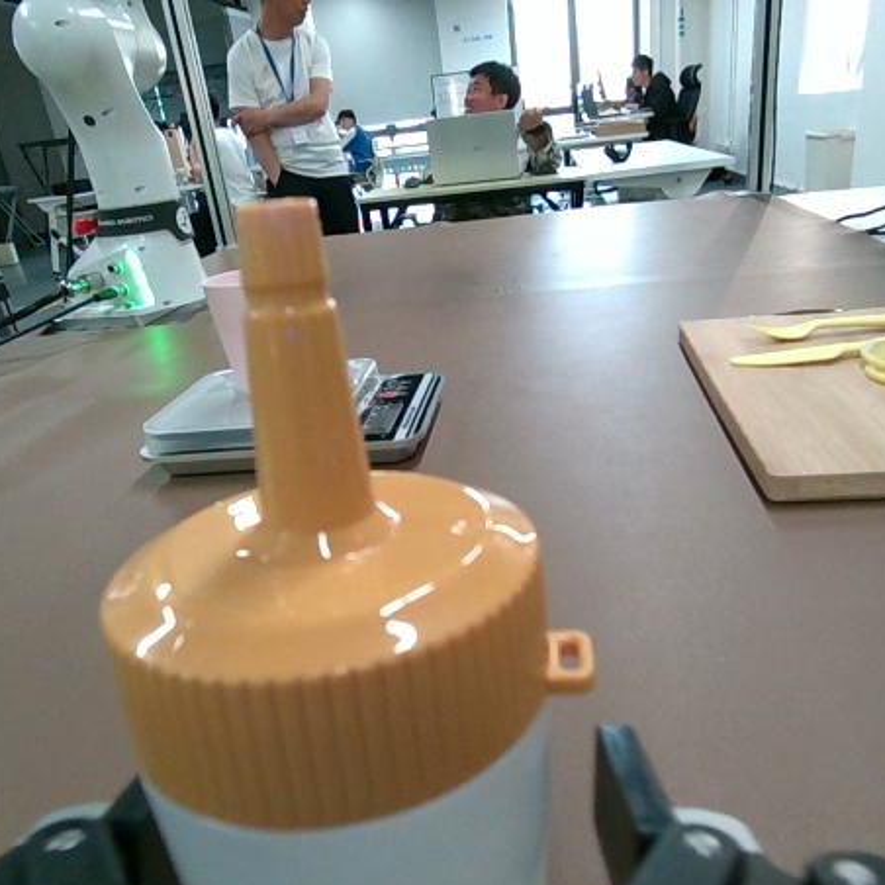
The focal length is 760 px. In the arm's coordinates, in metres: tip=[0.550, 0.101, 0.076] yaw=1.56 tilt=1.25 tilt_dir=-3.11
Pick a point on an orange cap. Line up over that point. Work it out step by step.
Orange cap: pixel (329, 647)
Spot straight below the gripper: below the image
Offset right in the image ≈ 0.006 m
Offset up in the image ≈ -0.057 m (as if seen from straight overhead; perspective puts the point's pixel above the landing spot)
Image right, in the arm's axes = (cos(yaw), sin(yaw)) = (cos(1.56), sin(1.56)) = (0.011, 1.000)
Image up, in the arm's axes = (-sin(yaw), cos(yaw)) = (-1.000, 0.011)
Move = offset right × image right + offset up × image up = 0.006 × (0.011, 1.000) + (-0.057) × (-1.000, 0.011) = (0.057, 0.005) m
Target = tip + move = (0.550, 0.101) + (0.057, 0.005) = (0.607, 0.106) m
Length of the move = √(0.057² + 0.005²) = 0.057 m
Lined up already (within 0.02 m)? 0.057 ≥ 0.02, so no
